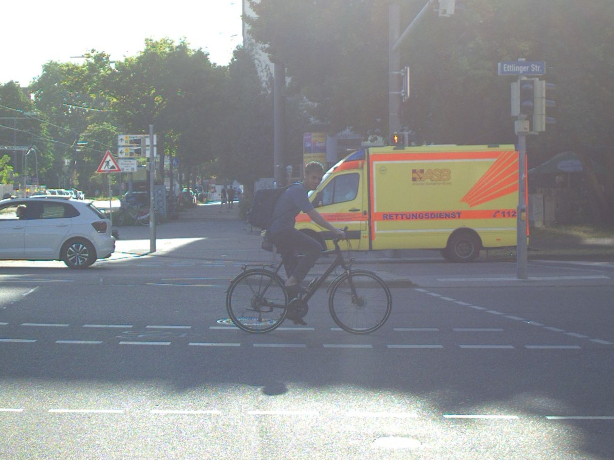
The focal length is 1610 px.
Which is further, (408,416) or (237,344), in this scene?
(237,344)

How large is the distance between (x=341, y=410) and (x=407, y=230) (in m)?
25.6

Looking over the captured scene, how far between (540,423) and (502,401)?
1.12 meters

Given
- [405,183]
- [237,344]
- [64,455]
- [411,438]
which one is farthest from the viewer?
[405,183]

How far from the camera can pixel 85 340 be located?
54.9 feet

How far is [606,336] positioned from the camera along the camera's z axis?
58.0 feet

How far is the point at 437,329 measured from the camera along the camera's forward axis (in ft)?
60.4

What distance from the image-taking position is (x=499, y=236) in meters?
37.3

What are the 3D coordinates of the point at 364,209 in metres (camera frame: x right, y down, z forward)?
(1.34, -0.48, 37.35)

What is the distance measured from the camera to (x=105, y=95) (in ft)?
259

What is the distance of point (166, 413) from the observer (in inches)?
450

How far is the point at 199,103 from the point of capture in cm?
7560

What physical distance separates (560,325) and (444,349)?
2974mm

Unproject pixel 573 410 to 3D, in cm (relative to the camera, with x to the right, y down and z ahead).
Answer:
(198, 133, 1204)

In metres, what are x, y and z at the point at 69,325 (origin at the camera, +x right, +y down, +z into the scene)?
(-2.69, 1.08, 18.23)

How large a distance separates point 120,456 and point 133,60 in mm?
69356

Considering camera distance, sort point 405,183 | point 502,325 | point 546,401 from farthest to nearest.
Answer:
point 405,183
point 502,325
point 546,401

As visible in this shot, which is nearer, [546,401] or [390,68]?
[546,401]

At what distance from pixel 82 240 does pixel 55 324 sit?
13.8 meters

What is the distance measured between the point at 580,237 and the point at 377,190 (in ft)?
35.6

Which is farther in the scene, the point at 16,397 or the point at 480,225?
the point at 480,225

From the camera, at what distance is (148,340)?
55.0 feet

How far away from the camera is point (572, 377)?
1424 cm
